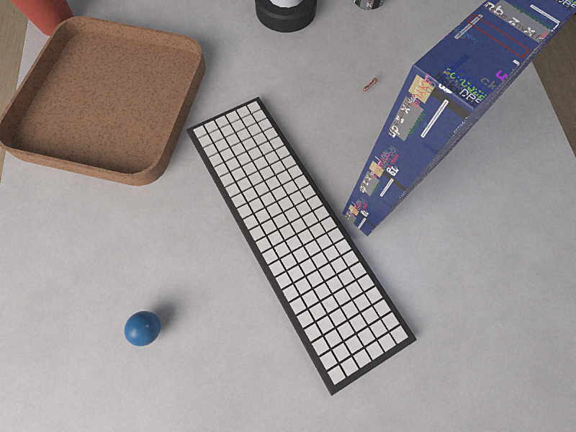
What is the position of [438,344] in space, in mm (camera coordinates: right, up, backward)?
(199, -169, -451)

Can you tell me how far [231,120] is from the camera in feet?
1.78

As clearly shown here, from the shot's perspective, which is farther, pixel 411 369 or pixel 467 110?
pixel 411 369

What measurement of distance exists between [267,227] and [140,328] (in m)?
0.20

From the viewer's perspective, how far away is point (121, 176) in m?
0.49

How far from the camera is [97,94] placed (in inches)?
22.50

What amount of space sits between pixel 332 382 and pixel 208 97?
1.550 ft

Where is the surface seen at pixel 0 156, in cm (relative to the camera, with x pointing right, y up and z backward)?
(-108.1, 22.3, -128.6)

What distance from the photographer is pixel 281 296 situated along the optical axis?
45.5cm

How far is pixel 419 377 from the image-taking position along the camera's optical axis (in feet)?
1.43

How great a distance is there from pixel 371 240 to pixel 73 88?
54.7cm

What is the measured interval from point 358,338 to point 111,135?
48.2cm

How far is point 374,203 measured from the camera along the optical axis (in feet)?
1.35

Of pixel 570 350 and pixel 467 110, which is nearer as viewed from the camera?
pixel 467 110

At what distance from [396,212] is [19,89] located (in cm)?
61.7

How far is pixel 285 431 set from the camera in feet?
1.36

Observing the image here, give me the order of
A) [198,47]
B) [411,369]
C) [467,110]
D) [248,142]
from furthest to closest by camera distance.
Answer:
[198,47] > [248,142] > [411,369] > [467,110]

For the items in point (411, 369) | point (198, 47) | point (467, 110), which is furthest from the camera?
point (198, 47)

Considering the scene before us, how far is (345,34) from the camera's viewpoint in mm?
627

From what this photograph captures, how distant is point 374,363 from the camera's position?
0.43 m

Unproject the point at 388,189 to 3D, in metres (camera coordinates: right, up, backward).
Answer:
(0.107, 0.028, -0.366)

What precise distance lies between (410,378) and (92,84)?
66.4 cm

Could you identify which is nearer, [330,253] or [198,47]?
[330,253]
